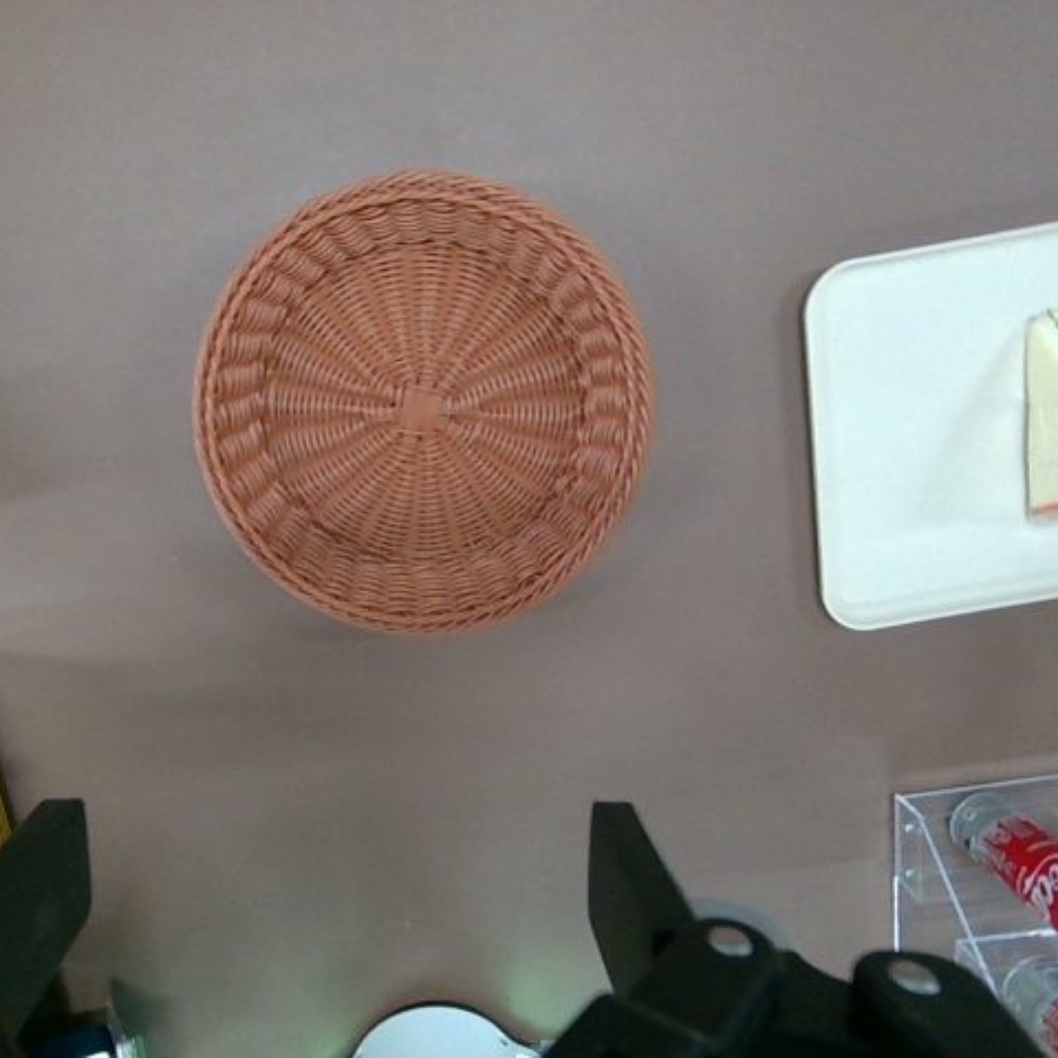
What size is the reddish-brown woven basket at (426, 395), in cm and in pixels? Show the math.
True span: about 29.2 cm
Edges: (423, 173), (423, 631)
Span in the image = 631 - 173 = 458 px
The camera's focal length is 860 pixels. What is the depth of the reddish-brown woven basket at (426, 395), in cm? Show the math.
Distance = focal length * true span / span in the image = 860 * 29.2 / 458 = 54.8 cm
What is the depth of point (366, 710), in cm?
65.4
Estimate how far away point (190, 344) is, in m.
0.588
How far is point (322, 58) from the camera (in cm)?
54.5
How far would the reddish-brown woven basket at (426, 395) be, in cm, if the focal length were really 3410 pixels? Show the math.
Distance = focal length * true span / span in the image = 3410 * 29.2 / 458 = 217.4 cm
